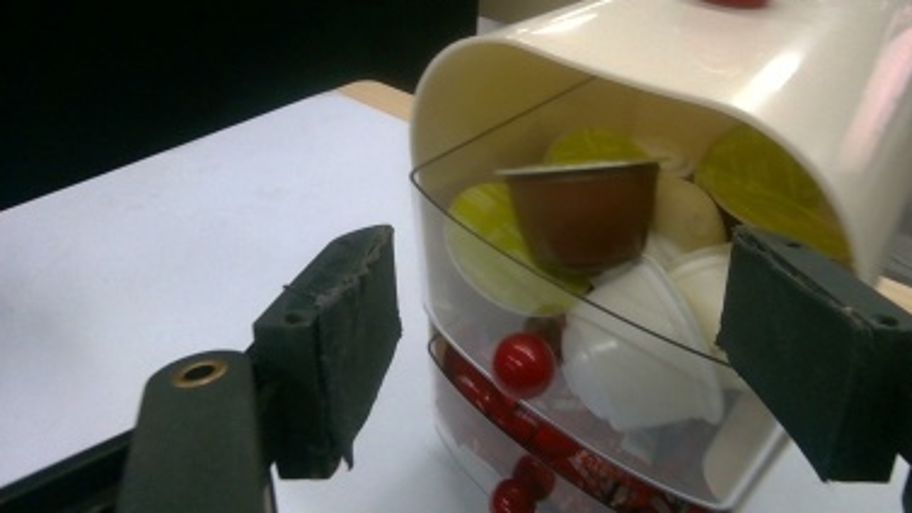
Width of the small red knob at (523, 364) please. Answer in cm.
Roughly 1.6 cm.
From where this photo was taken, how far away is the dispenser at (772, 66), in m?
Its depth is about 0.116 m.
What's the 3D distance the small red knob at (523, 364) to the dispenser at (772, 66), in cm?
I get 9.1 cm.
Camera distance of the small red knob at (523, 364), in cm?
That's 13.4 cm.
